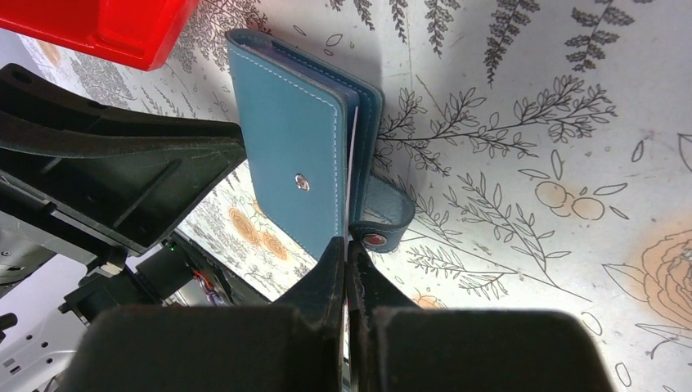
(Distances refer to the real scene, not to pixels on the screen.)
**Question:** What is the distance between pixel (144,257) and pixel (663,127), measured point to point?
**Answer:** Just about 55.5cm.

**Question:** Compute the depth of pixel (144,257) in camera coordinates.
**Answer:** Roughly 49.4cm from the viewpoint.

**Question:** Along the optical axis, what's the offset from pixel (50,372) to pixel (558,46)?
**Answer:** Around -29.4cm, I think.

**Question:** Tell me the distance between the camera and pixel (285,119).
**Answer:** The depth is 14.2cm.

